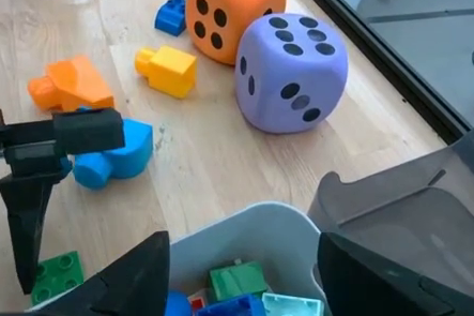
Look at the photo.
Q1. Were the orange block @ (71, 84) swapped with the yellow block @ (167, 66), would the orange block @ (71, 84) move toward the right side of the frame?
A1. Yes.

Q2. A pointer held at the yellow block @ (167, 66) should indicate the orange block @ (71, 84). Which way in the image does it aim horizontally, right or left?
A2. Left.

